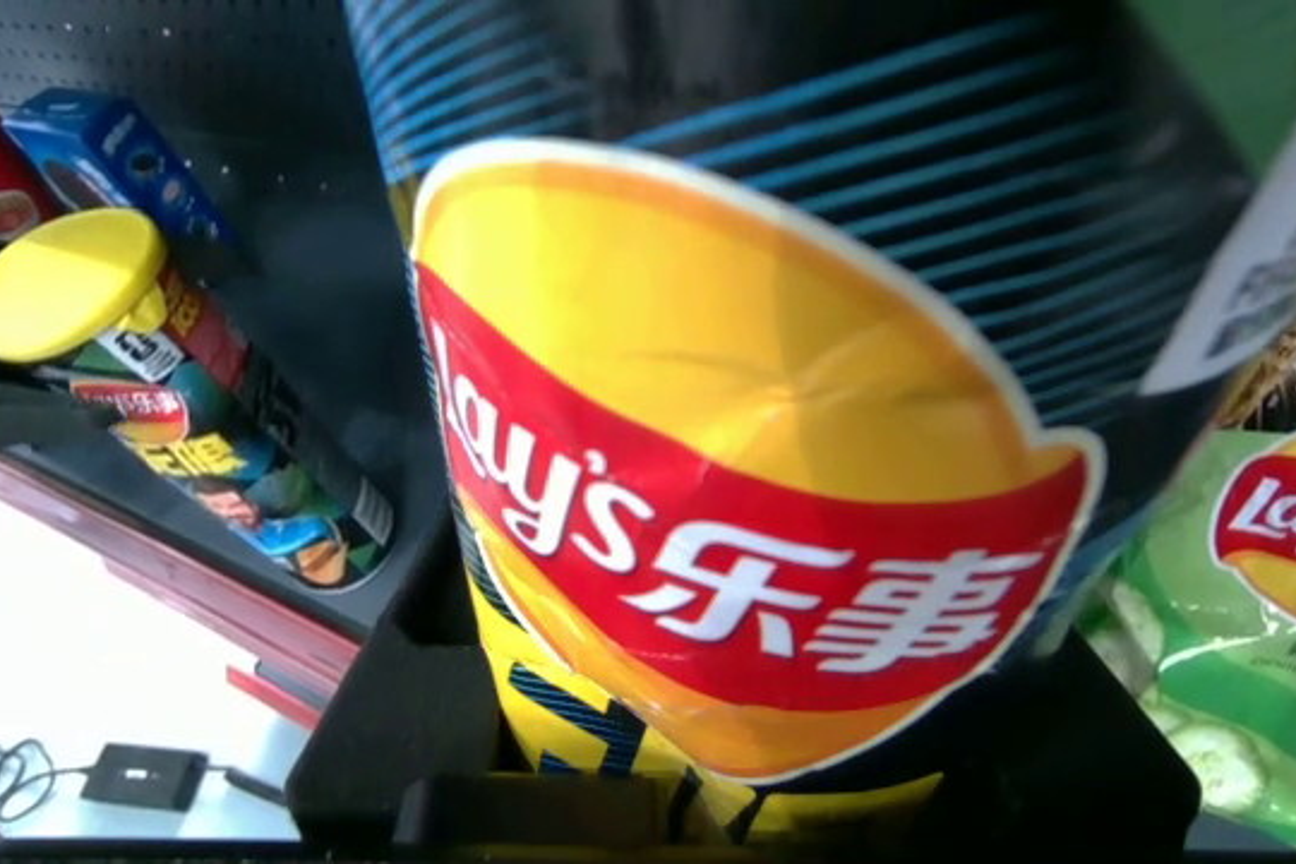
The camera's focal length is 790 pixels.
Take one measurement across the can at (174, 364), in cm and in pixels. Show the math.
True size ≈ 20.8 cm
Edges: (13, 245), (389, 523)
Size in pixels = √((389 - 13)² + (523 - 245)²) = 468 px
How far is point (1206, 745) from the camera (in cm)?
25.5
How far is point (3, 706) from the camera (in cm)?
142.0
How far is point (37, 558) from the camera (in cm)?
152.7
